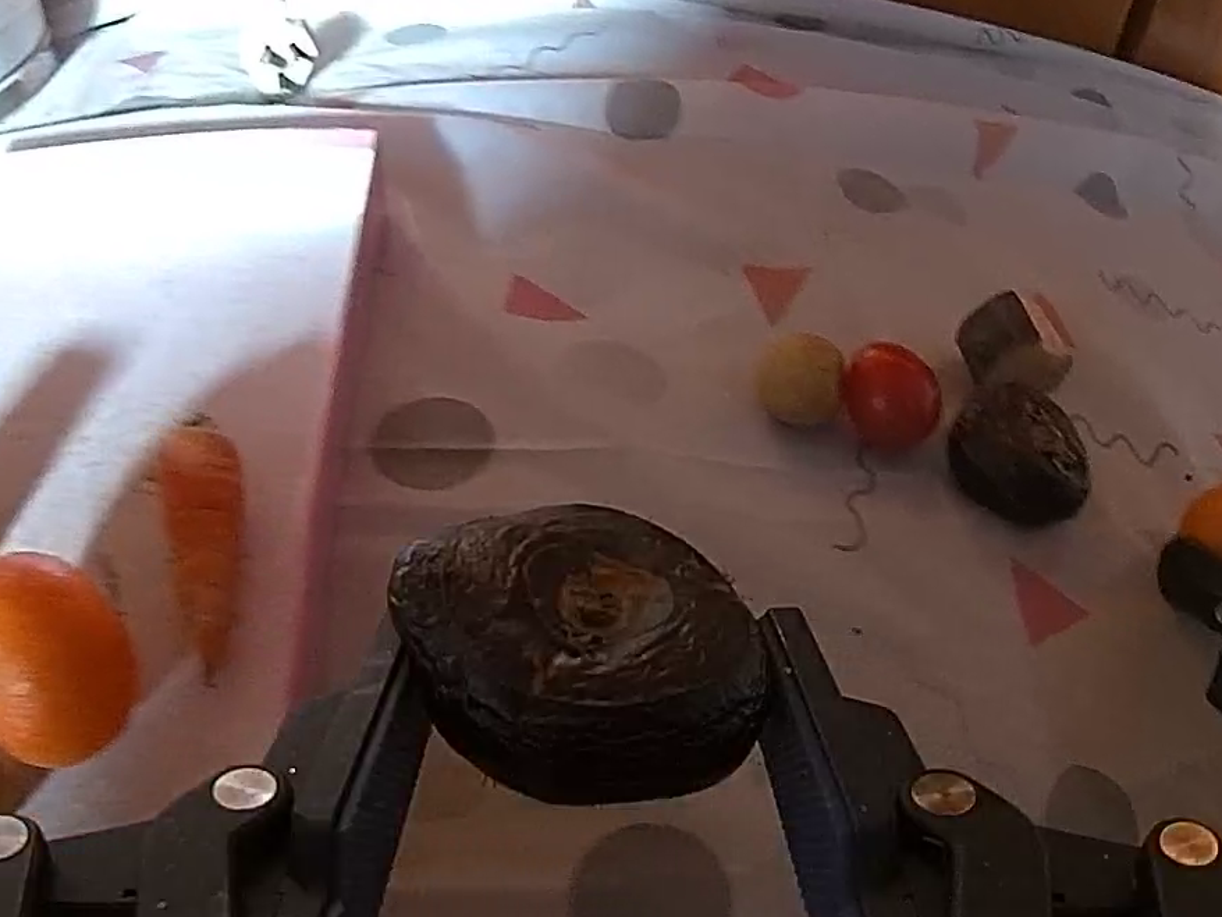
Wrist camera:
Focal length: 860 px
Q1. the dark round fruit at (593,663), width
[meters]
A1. 0.039 meters

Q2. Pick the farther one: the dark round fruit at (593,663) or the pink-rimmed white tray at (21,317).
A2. The pink-rimmed white tray

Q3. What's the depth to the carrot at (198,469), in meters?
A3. 0.171 meters

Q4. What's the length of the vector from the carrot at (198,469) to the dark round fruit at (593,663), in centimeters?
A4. 11.7 centimeters

